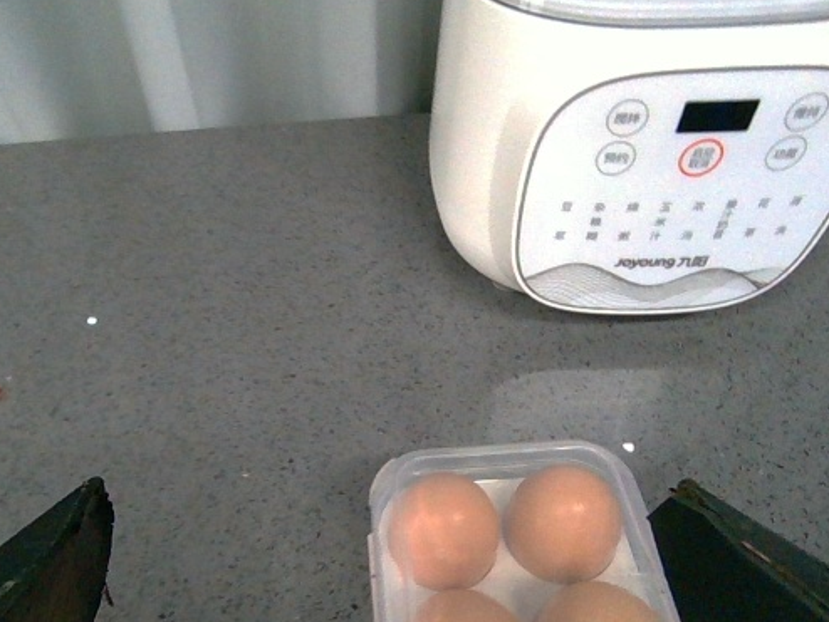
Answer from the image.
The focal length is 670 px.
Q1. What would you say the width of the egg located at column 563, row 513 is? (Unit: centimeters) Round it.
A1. Measured across, the egg located at column 563, row 513 comes to 4 centimetres.

